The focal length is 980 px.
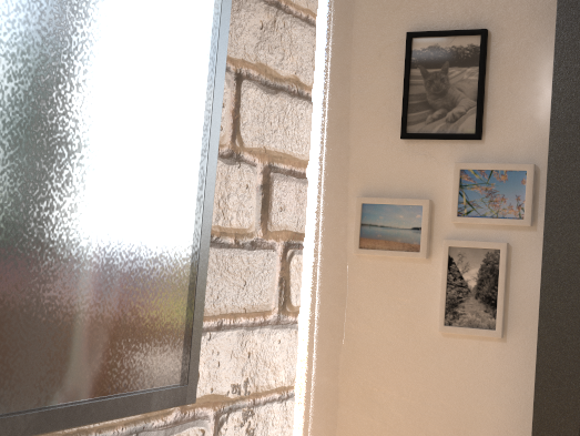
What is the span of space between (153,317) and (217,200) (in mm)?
201

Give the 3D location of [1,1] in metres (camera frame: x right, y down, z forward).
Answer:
(-0.14, -0.11, 0.50)

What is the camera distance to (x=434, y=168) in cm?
302

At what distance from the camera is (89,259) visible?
0.57 meters

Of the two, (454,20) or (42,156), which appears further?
(454,20)

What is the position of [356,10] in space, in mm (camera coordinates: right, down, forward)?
(215, -667, 3176)

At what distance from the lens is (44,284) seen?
0.54m

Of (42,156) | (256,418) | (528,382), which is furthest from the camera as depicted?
(528,382)

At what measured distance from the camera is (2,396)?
1.72ft

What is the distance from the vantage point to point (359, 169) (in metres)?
3.14

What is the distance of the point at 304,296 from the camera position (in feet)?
10.4

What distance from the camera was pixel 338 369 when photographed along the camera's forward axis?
3.13 meters

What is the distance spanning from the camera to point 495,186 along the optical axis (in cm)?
290

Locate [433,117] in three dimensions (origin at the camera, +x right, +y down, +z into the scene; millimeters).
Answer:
(441, -311, 3013)

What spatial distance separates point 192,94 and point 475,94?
240 centimetres

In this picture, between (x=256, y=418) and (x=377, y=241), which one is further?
(x=377, y=241)

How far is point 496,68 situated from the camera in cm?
294

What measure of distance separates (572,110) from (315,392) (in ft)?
3.87

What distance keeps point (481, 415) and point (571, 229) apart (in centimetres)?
65

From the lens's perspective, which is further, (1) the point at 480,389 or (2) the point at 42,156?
(1) the point at 480,389

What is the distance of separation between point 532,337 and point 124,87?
2426mm

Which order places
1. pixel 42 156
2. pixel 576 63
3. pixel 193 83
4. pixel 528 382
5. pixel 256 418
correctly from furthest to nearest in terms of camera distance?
1. pixel 528 382
2. pixel 576 63
3. pixel 256 418
4. pixel 193 83
5. pixel 42 156

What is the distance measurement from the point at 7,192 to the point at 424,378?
2589 mm
